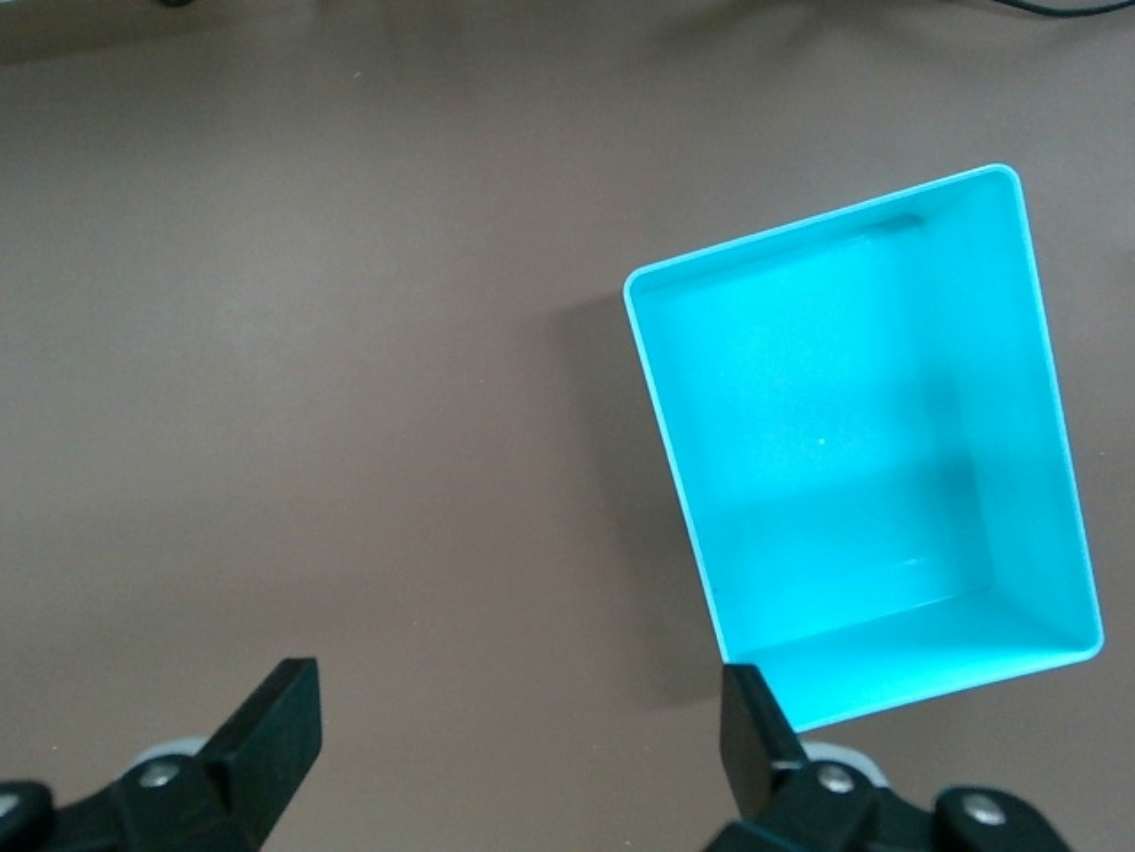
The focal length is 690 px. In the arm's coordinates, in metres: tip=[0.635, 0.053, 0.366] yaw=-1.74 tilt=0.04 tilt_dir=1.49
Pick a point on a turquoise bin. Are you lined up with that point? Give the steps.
Turquoise bin: pixel (848, 362)
Where the gripper would land: (571, 449)
Offset right in the picture ~ 0.209 m
Offset up in the picture ~ 0.063 m
Picture right, in the arm's axes = (cos(yaw), sin(yaw)) = (cos(-1.74), sin(-1.74)) = (-0.168, -0.986)
Picture up, in the arm's axes = (-sin(yaw), cos(yaw)) = (0.986, -0.168)
Move = offset right * picture right + offset up * picture up = 0.209 * (-0.168, -0.986) + 0.063 * (0.986, -0.168) = (0.027, -0.217) m
Goal = tip + move = (0.635, 0.053) + (0.027, -0.217) = (0.662, -0.164) m
Distance to move = sqrt(0.027**2 + (-0.217)**2) = 0.219 m
Lined up (within 0.02 m)? 0.219 >= 0.02, so no
